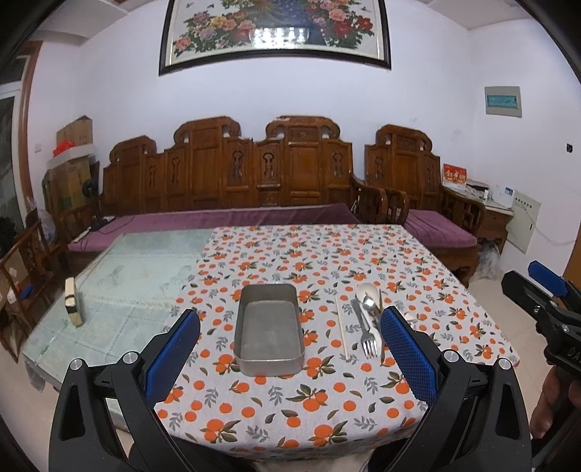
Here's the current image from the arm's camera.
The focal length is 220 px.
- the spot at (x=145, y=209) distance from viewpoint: 1.507m
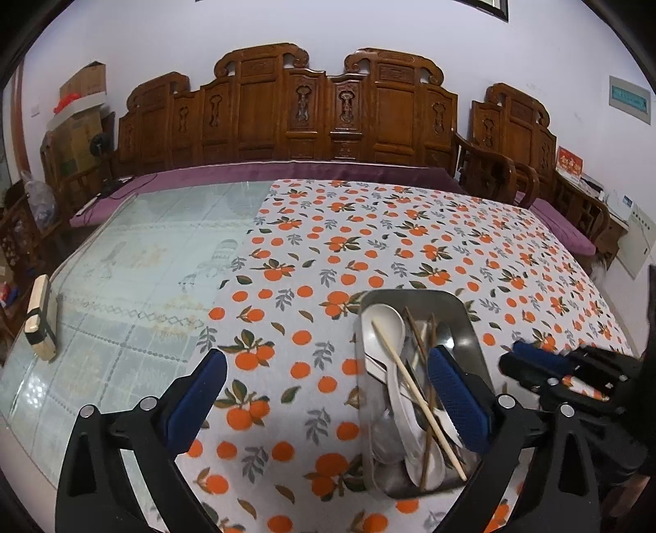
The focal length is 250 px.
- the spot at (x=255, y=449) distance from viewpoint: 0.184m
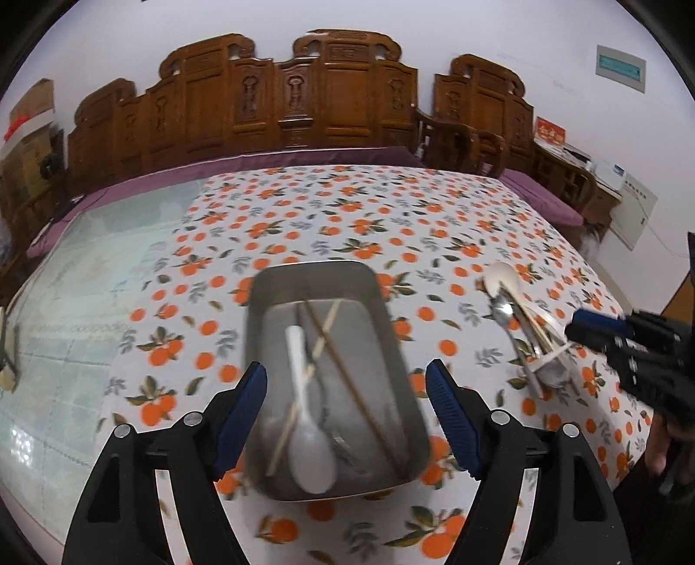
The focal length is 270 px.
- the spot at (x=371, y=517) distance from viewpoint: 0.150m
